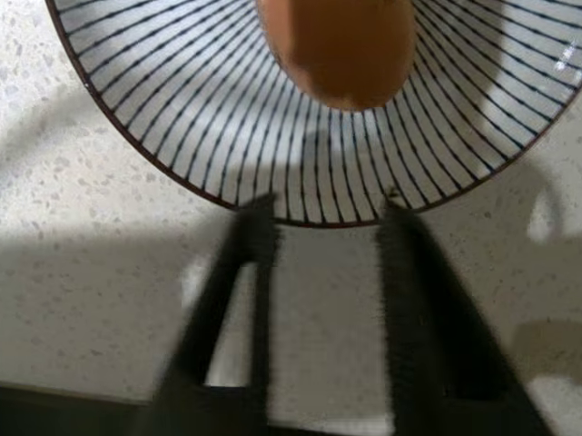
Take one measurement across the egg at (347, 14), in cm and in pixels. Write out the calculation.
Physical size ≈ 4.3 cm
Endpoints: (259, 17), (413, 12)
Apparent size = √((413 − 259)² + (17 − 12)²) = 154 px
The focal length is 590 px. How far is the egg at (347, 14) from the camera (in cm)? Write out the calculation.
Distance = focal length × physical size / apparent size = 590 × 4.3 / 154 = 16.5 cm
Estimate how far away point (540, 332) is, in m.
0.273
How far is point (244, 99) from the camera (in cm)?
20.5
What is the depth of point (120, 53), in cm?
18.5
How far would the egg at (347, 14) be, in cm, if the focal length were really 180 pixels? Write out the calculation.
Distance = focal length × physical size / apparent size = 180 × 4.3 / 154 = 5.0 cm
